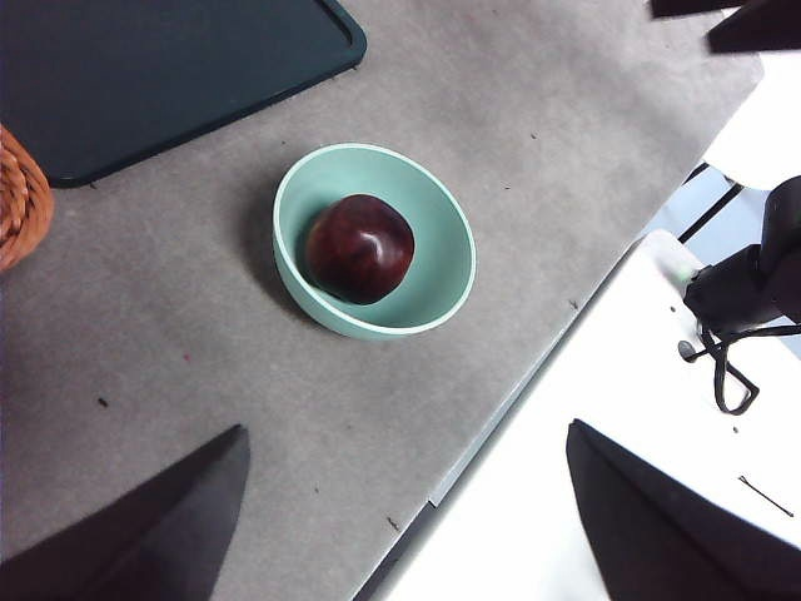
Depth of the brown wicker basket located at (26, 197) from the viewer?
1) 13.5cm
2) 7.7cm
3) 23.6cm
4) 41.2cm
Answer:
3) 23.6cm
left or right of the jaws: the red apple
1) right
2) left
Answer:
2) left
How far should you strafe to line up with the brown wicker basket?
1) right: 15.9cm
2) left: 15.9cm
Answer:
2) left: 15.9cm
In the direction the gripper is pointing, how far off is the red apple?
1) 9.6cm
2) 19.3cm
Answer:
2) 19.3cm
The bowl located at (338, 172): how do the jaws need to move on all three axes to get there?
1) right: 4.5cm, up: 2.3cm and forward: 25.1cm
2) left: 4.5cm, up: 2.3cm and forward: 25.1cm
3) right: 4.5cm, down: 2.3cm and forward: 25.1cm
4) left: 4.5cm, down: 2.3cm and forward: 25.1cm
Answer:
2) left: 4.5cm, up: 2.3cm and forward: 25.1cm
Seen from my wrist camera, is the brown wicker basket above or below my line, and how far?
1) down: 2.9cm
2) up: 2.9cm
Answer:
2) up: 2.9cm
